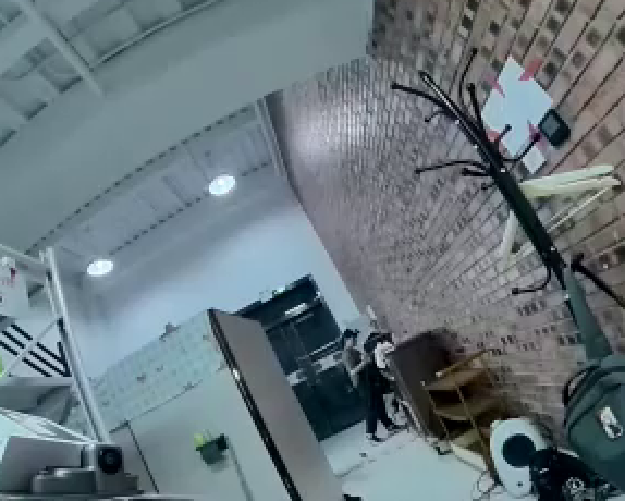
Question: Can you tell me whether the point at (x=508, y=125) or the point at (x=275, y=114) is closer to the camera?
Options: the point at (x=508, y=125) | the point at (x=275, y=114)
Answer: the point at (x=508, y=125)

Question: What's the depth to the point at (x=268, y=367)?
Options: 3.8 ft | 8.1 ft | 5.5 ft | 11.9 ft
Answer: 8.1 ft

Question: Distance of the point at (x=497, y=271) from the lens?
Options: 2.4 ft | 5.1 ft | 1.2 ft | 10.6 ft
Answer: 5.1 ft

